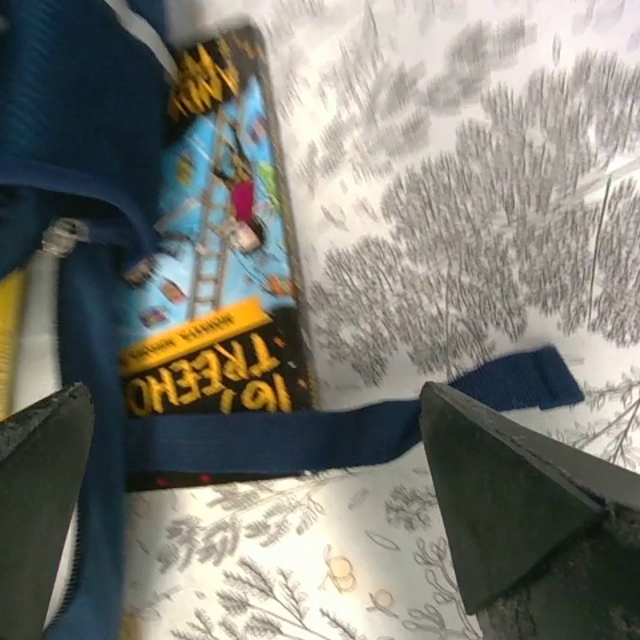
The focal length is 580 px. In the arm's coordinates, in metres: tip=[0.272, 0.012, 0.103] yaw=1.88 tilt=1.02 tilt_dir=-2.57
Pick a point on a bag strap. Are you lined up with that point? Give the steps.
Bag strap: at (304, 440)
Going straight down, the gripper lands at: (350, 391)
Error right in the image ≈ -0.012 m
Error up in the image ≈ -0.018 m
Image right, in the arm's axes = (cos(yaw), sin(yaw)) = (cos(1.88), sin(1.88)) = (-0.304, 0.953)
Image up, in the arm's axes = (-sin(yaw), cos(yaw)) = (-0.953, -0.304)
Move = error right · image right + error up · image up = -0.012 · (-0.304, 0.953) + (-0.018) · (-0.953, -0.304) = (0.021, -0.006) m
New position = tip + move = (0.272, 0.012) + (0.021, -0.006) = (0.293, 0.006) m
Length of the move = √(0.021² + (-0.006)²) = 0.022 m
Lined up (within 0.02 m)? 0.022 ≥ 0.02, so no
